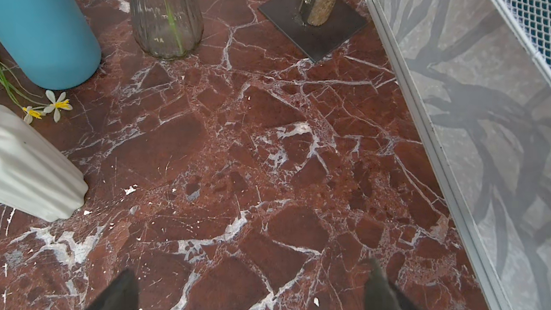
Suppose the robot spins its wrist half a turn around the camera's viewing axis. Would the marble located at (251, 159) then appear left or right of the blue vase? Left.
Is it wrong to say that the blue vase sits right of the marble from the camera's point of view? Yes.
